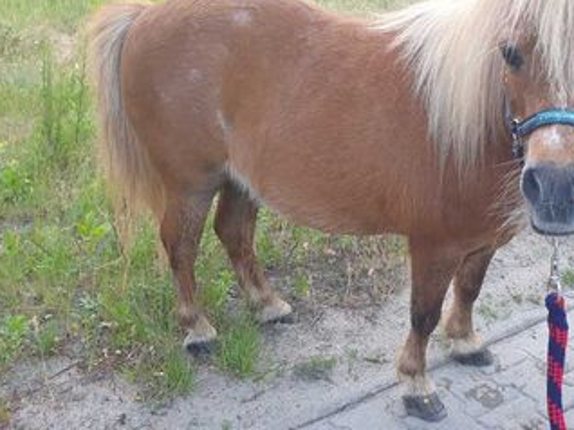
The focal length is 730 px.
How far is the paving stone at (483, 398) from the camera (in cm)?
293.9
